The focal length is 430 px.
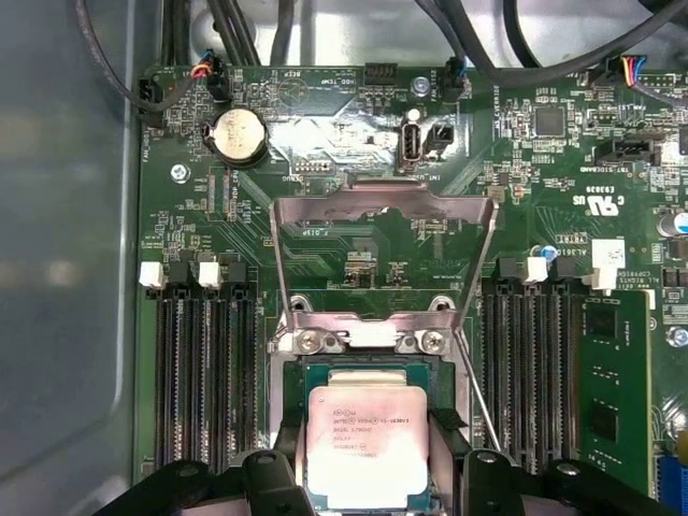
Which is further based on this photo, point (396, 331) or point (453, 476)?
point (396, 331)

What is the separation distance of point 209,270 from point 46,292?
0.047m

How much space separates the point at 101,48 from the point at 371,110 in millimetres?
95

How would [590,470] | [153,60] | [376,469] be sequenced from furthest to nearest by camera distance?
1. [153,60]
2. [376,469]
3. [590,470]

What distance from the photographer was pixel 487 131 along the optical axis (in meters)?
0.169

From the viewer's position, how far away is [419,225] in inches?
6.55

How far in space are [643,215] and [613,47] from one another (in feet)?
0.215

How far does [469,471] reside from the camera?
0.338ft

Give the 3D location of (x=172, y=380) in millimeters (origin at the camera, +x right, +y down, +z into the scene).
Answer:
(-64, 44, 161)

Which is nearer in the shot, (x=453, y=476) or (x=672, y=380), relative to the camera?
(x=453, y=476)

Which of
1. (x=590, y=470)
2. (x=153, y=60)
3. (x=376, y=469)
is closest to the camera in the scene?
(x=590, y=470)

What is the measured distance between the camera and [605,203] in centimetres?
16.8

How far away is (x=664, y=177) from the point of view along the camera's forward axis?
16.9cm

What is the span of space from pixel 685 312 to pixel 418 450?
0.389ft

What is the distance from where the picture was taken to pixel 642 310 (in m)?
0.132

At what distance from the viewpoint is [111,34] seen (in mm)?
151

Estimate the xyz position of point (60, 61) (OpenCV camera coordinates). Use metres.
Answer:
(-0.083, -0.059, 0.124)

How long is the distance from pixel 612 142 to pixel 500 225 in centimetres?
5.1

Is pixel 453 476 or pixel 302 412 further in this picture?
pixel 302 412

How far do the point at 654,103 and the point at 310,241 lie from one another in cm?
14.9

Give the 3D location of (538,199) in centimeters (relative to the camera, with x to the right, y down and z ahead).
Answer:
(7.8, -2.5, 16.8)

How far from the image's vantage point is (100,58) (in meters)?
0.134

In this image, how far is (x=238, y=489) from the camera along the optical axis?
10.2 cm
